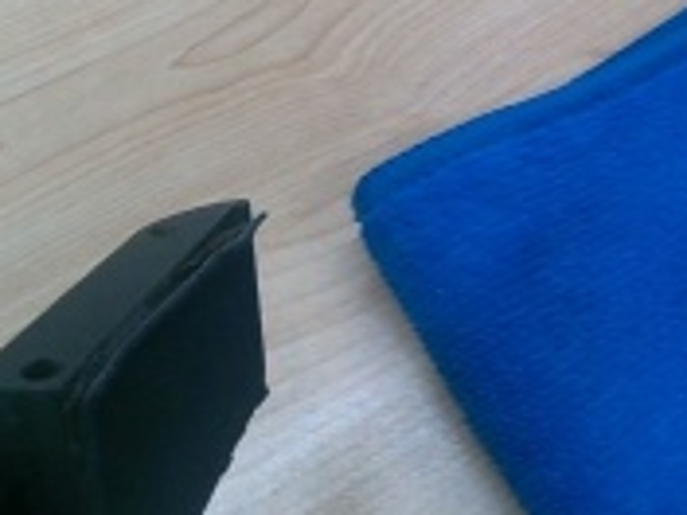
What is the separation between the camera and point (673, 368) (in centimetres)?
14.9

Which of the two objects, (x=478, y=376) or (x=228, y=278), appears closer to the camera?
(x=228, y=278)

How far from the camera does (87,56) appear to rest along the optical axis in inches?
7.60

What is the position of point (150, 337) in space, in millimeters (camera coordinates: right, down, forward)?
(-16, 7, 76)

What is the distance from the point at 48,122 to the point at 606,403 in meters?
0.125

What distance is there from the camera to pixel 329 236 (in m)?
0.172

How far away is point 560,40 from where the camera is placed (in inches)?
7.33

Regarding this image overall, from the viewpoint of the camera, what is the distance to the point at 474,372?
0.494 ft

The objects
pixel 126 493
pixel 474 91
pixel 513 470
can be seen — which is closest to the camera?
pixel 126 493

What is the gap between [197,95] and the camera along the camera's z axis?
0.187m

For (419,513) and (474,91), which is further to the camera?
(474,91)

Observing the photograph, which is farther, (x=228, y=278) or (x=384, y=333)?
(x=384, y=333)

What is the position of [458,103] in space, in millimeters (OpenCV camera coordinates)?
(25, -33, 182)

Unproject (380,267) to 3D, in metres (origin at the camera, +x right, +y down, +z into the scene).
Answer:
(0.008, 0.002, 0.161)

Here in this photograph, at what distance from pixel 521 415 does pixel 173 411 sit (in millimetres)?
82

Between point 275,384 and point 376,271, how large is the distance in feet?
0.093

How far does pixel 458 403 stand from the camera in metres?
0.153

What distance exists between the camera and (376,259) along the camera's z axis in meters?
0.161

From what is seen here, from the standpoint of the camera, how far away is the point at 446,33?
0.620ft

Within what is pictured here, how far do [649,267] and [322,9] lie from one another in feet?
0.309

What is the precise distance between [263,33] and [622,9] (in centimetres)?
8.3

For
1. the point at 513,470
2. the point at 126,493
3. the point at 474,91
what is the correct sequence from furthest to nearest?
1. the point at 474,91
2. the point at 513,470
3. the point at 126,493
